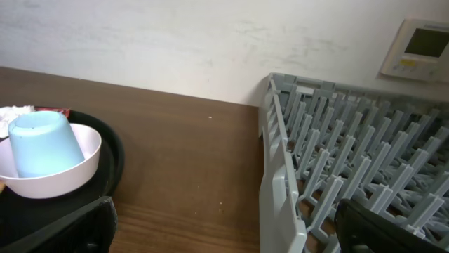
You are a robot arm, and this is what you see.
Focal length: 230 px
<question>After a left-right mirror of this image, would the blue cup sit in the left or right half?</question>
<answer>right</answer>
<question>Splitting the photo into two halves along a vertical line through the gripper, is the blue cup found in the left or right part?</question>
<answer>left</answer>
